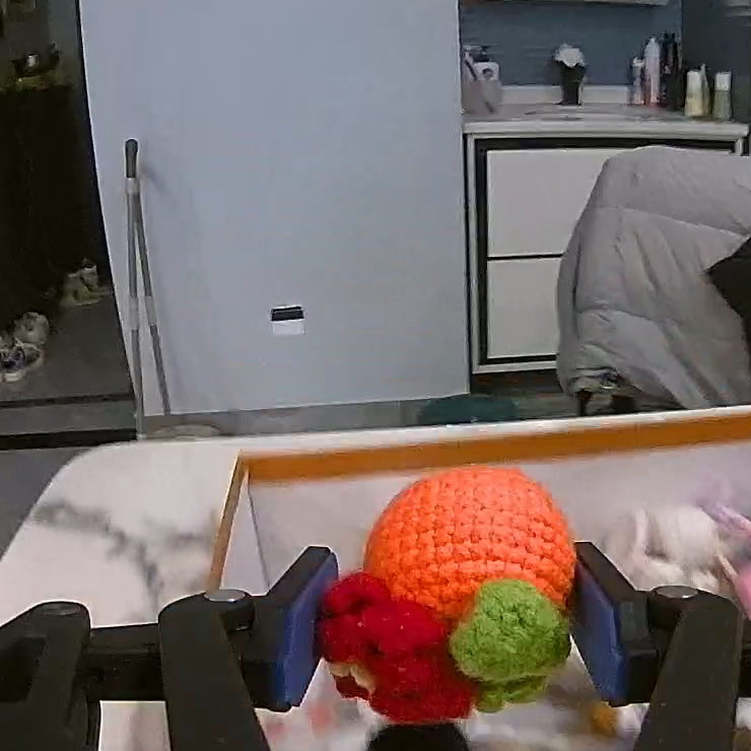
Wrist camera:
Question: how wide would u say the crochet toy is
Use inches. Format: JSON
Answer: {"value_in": 1.7}

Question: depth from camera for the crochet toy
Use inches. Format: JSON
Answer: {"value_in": 5.0}

